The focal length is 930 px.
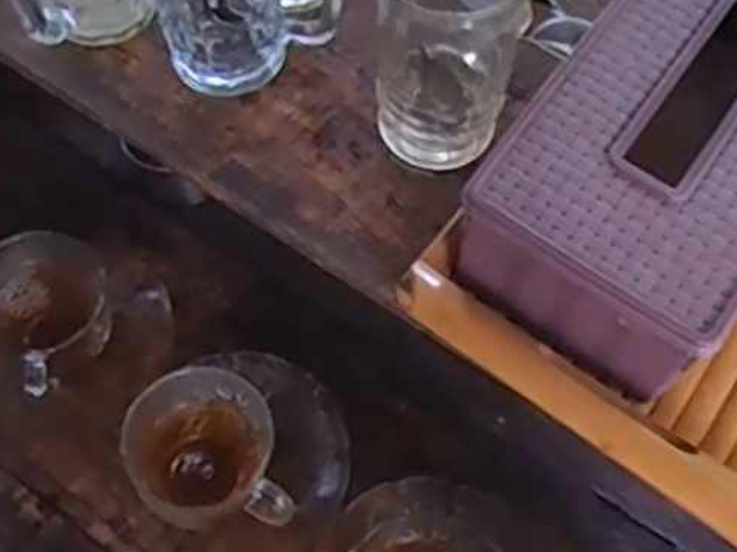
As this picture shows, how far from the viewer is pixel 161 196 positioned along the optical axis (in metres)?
0.673

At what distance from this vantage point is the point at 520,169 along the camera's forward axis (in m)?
0.401

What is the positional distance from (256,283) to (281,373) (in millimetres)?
83

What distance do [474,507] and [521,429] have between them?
0.064 meters

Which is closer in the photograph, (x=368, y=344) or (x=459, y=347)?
(x=459, y=347)

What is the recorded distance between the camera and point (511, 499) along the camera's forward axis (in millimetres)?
585

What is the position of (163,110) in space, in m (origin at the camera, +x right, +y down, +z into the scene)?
(-0.119, -0.097, 0.539)

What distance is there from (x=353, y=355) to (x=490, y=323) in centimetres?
21.3

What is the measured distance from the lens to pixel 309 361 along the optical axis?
0.618 metres

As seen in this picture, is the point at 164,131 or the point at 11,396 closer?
the point at 164,131

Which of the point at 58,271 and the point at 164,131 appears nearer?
the point at 164,131

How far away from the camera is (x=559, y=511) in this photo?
584mm

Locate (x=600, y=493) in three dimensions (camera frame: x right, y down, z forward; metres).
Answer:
(0.147, 0.137, 0.592)

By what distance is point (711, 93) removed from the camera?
42.7cm

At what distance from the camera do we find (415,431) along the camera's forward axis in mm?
600

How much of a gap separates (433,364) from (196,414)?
0.164 m

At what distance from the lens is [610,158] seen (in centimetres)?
40.8

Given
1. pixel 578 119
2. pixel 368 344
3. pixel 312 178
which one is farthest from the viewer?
pixel 368 344

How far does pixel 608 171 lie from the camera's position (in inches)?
15.91

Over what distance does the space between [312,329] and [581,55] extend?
0.290 m

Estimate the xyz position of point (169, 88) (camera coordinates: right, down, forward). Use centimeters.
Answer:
(-11.8, -11.1, 54.8)

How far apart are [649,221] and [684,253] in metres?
0.020

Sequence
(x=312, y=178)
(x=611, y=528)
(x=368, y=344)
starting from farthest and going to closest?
(x=368, y=344) → (x=611, y=528) → (x=312, y=178)
